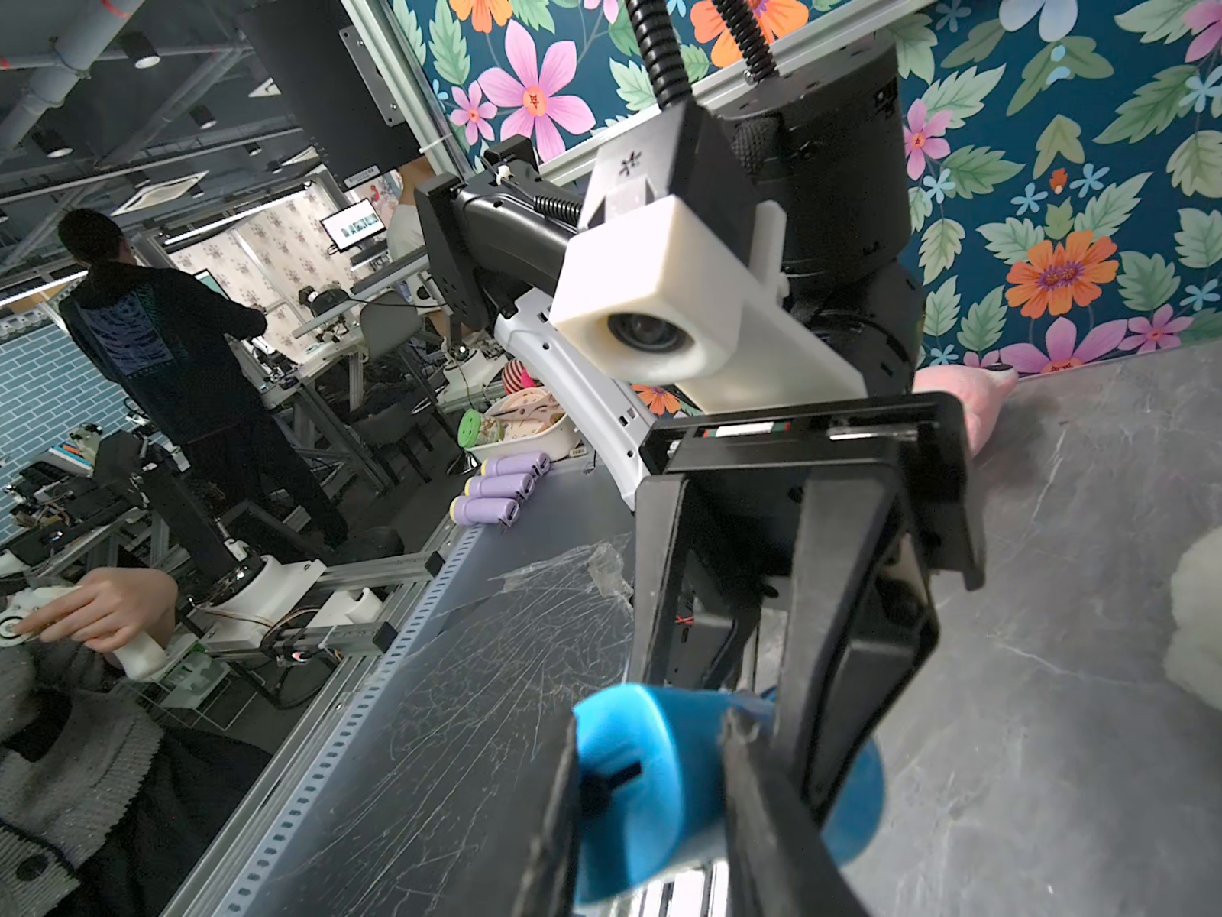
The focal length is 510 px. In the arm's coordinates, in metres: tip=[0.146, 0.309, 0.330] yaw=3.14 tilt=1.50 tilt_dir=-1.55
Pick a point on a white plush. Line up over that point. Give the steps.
White plush: pixel (1219, 660)
Where the gripper would land: (642, 739)
Offset right in the picture ≈ 0.238 m
Offset up in the picture ≈ 0.128 m
Picture right, in the arm's axes = (cos(yaw), sin(yaw)) = (cos(3.14), sin(3.14)) = (-1.000, 0.002)
Picture up, in the arm's axes = (-sin(yaw), cos(yaw)) = (-0.002, -1.000)
Move = offset right × picture right + offset up × picture up = 0.238 × (-1.000, 0.002) + 0.128 × (-0.002, -1.000) = (-0.238, -0.128) m
Goal = tip + move = (0.146, 0.309) + (-0.238, -0.128) = (-0.092, 0.181) m
Distance to move = √((-0.238)² + (-0.128)²) = 0.270 m
Lined up before moving (within 0.02 m)? 0.270 ≥ 0.02, so no
